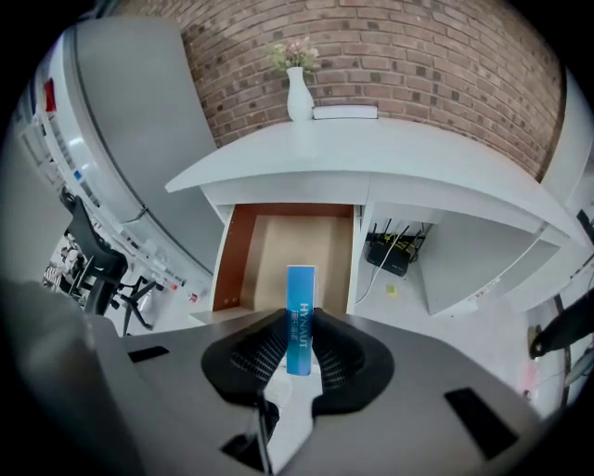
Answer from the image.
- Which one is more distant from the lens: the spot at pixel (x=415, y=252) or the book located at (x=343, y=111)?
- The spot at pixel (x=415, y=252).
- The spot at pixel (x=258, y=238) and the spot at pixel (x=207, y=233): which one is nearer to the camera?
- The spot at pixel (x=258, y=238).
- Has the spot at pixel (x=342, y=214) got more than 16 centimetres of space between it and the camera? True or false?
- True.
- The spot at pixel (x=254, y=262) is how far from the camera?
- Approximately 39.7 centimetres.
- Camera distance of the spot at pixel (x=371, y=194)?
- Approximately 17.9 centimetres.
- How far from the camera would you say the spot at pixel (x=250, y=268) is?
- Approximately 39.5 centimetres.
